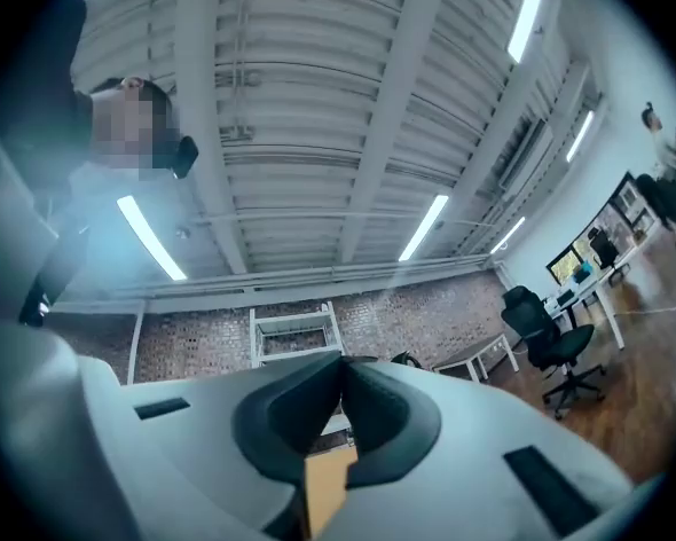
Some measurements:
(1) The brick wall at x=431, y=308 and the spot at x=452, y=173: which one is nearer to the camera?
Solution: The spot at x=452, y=173.
(2) Can you estimate how far the brick wall at x=431, y=308 is from the spot at x=397, y=182? I need it in m.
Solution: 2.47 m.
(3) How much further from the lens than the spot at x=186, y=347 is the spot at x=478, y=291? I need it in m.
Solution: 1.76 m.
(4) Find the difference in distance from the camera, the spot at x=432, y=154 versus the spot at x=308, y=132. I need it in m.
Solution: 0.42 m.
